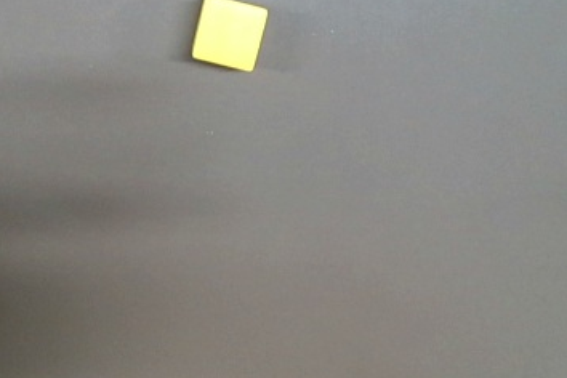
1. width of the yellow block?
2.0 inches
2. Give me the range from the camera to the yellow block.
19.2 inches
